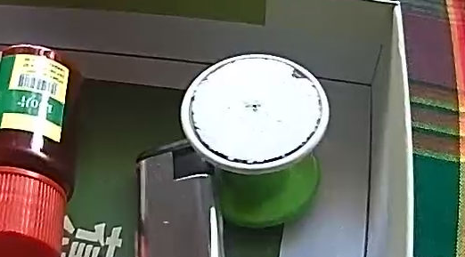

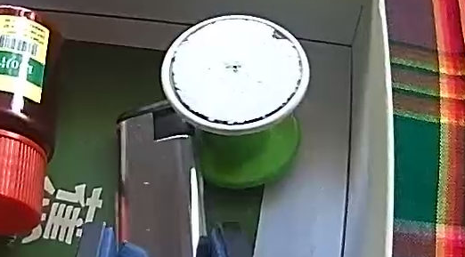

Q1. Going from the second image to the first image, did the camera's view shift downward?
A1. No

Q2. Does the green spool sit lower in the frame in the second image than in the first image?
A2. No

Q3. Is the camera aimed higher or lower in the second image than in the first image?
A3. Lower

